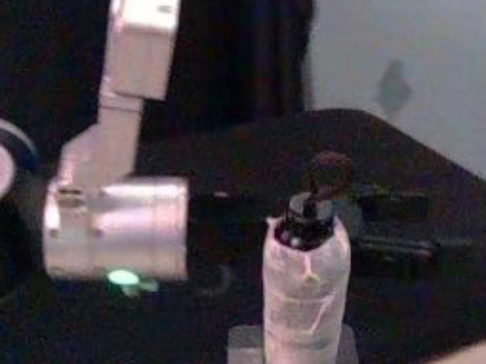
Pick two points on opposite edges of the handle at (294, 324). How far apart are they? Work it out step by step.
True size ≈ 1.3 cm
Edge pixels: (263, 324), (342, 324)
Size in pixels = 342 - 263 = 79 px
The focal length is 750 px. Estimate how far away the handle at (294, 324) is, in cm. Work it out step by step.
Depth = focal length · true size / size in pixels = 750 · 1.3 / 79 = 12.3 cm
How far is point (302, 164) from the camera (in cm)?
81.2
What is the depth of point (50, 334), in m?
0.551
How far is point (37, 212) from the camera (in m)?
0.394
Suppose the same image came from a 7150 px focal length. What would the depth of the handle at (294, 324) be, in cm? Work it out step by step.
Depth = focal length · true size / size in pixels = 7150 · 1.3 / 79 = 117.7 cm
